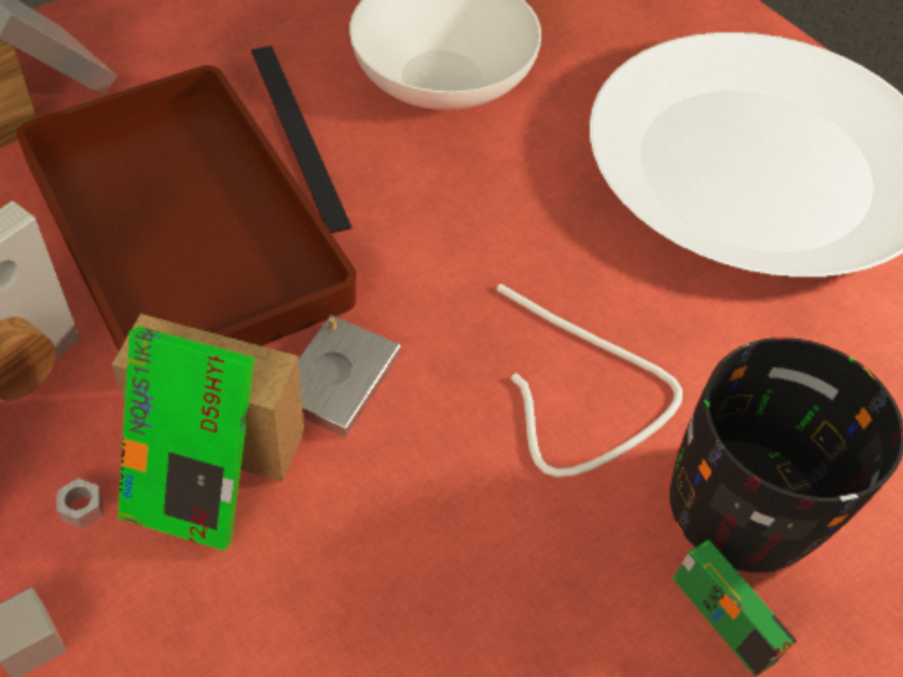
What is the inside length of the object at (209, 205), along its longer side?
26 centimetres
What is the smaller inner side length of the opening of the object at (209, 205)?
16 centimetres
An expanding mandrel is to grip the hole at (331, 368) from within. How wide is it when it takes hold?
3 centimetres
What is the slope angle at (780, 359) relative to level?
89 degrees
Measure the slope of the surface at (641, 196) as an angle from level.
27 degrees
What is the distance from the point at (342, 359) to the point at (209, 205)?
18 centimetres
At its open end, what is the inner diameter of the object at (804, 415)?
11 centimetres
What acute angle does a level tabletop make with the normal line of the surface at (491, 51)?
58 degrees
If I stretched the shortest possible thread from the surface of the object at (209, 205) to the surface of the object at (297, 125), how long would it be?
1 centimetre
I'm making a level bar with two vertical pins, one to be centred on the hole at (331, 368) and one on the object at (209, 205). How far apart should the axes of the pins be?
19 centimetres
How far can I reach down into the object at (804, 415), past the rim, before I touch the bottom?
10 centimetres
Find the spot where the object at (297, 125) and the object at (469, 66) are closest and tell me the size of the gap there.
6 centimetres
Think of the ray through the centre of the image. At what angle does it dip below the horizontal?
52 degrees
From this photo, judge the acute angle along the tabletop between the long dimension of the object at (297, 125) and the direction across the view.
69 degrees
